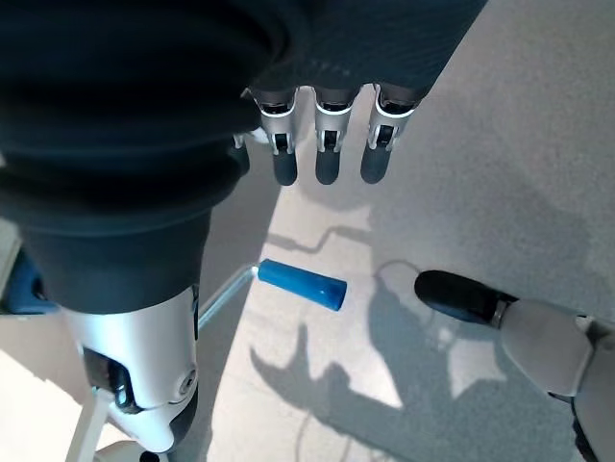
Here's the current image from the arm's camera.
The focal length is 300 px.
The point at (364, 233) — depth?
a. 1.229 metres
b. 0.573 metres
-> b. 0.573 metres
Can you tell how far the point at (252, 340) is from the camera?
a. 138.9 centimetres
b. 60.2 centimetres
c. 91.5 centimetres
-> b. 60.2 centimetres
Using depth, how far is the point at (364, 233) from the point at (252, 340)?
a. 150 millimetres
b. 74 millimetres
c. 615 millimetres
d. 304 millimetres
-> d. 304 millimetres
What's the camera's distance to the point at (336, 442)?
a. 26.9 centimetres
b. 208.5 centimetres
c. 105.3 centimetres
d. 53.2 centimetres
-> d. 53.2 centimetres
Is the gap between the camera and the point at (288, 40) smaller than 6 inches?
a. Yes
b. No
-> a. Yes
